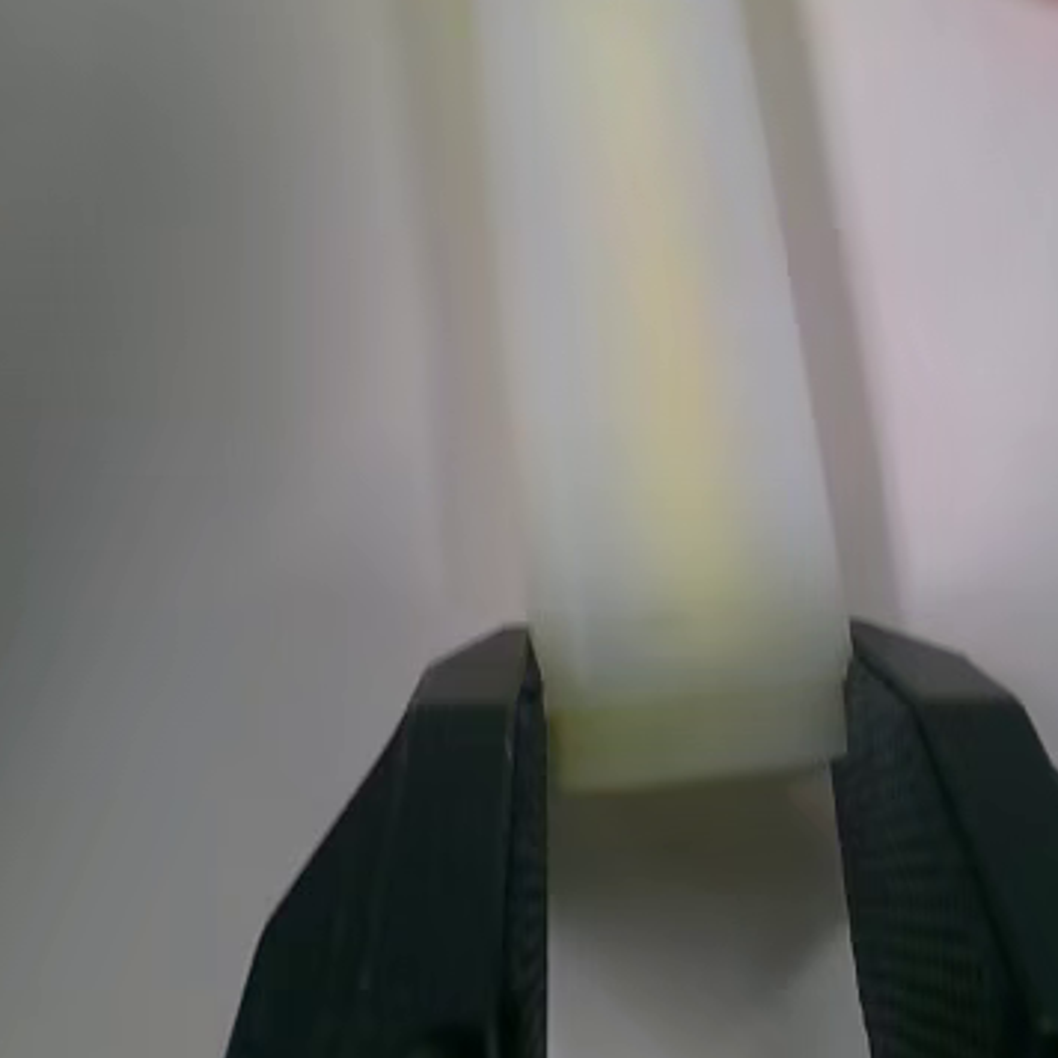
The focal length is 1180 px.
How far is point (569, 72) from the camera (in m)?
0.10
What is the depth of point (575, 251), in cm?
9.4
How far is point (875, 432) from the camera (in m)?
0.11
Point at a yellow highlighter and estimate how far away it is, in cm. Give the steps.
Position in the image: (679, 539)
Endpoints: (500, 323), (790, 290)
Size in the image = √((790 - 500)² + (323 - 290)²) = 292 px
Actual size ≈ 2.3 cm
Depth = focal length · actual size / size in the image = 1180 · 2.3 / 292 = 9.3 cm
